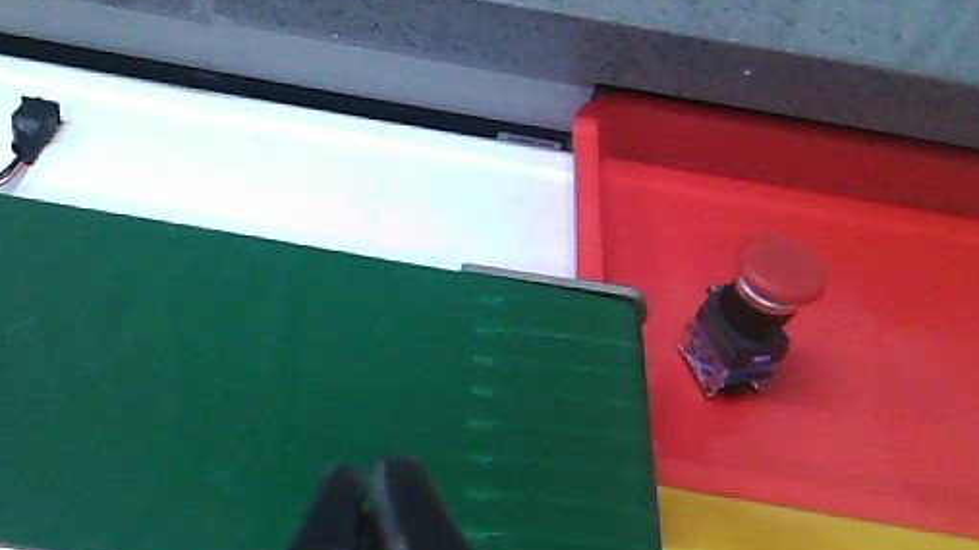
Would cropping away the left half of this picture keep the red tray @ 867,427 in view? Answer: yes
If the red-capped button @ 783,271 were knocked straight sideways toward the farther of the photo's left and right edges, which edge would it head for, right or left? Answer: left
